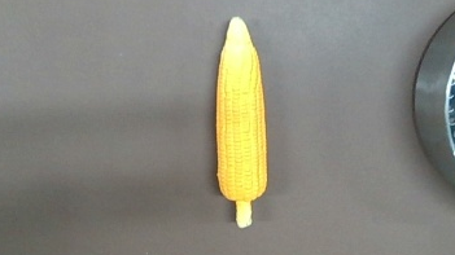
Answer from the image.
Could you tell me how long the corn at (239, 101) is in the real world? Answer in inches. It measures roughly 8.1 in.
How wide must the gripper open to fit around the corn at (239, 101)? Answer in inches. My estimate is 1.8 in.
Find the distance between the corn at (239, 101) and the camera. Answer in inches. The depth is 18.7 in.
